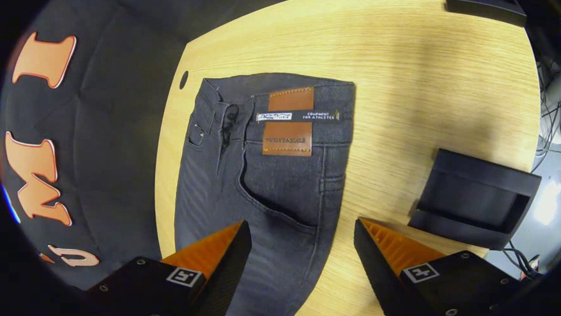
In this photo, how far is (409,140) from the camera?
0.417 feet

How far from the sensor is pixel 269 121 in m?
0.210

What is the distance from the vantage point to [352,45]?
0.155m

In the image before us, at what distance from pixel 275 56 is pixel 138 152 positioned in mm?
550

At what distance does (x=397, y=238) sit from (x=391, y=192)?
44 millimetres

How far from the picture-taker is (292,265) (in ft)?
0.611

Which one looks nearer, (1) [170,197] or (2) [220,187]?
(2) [220,187]

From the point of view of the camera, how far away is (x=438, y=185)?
0.351ft

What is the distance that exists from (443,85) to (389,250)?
13.4 centimetres

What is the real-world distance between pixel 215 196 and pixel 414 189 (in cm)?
24.7

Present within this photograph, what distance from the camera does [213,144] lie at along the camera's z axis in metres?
0.284

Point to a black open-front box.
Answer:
(474, 198)

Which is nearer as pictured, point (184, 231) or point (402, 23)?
point (402, 23)

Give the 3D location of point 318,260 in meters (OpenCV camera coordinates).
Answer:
(0.034, 0.113, 0.172)

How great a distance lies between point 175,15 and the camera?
1.317ft

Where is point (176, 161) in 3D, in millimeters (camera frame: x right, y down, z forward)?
(-237, 14, 421)

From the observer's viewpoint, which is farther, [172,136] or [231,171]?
[172,136]

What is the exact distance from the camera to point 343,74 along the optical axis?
0.163 m
